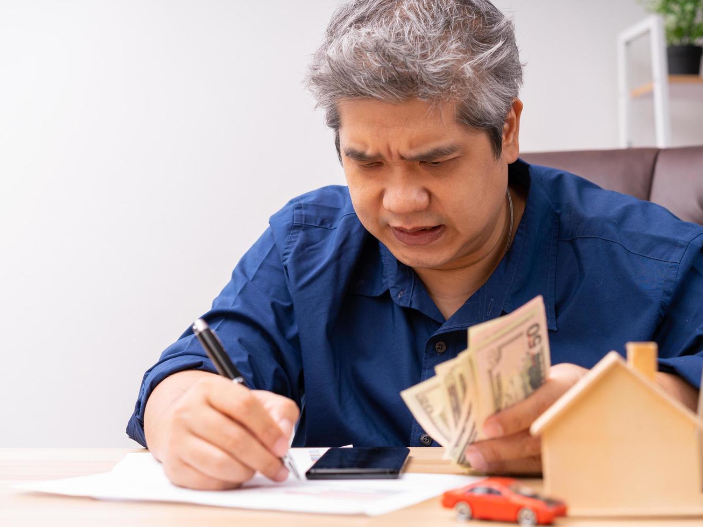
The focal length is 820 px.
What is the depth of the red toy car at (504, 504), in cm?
63.5
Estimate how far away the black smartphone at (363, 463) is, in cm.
84.1
